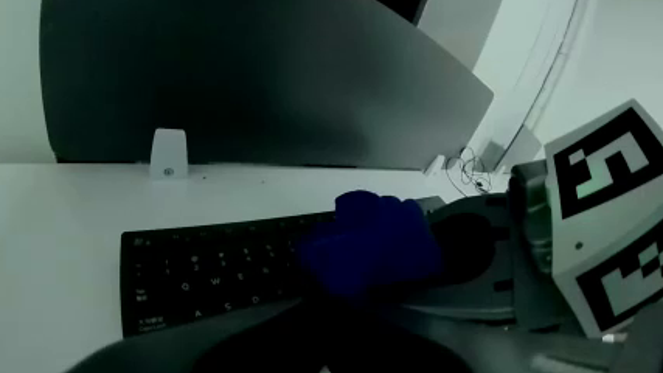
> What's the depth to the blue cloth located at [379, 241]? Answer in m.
Roughly 0.131 metres from the viewpoint.
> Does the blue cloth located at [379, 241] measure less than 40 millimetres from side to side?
No.
